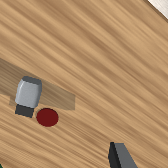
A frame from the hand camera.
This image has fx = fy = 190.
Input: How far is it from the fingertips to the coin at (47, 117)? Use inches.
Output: 1.5 in
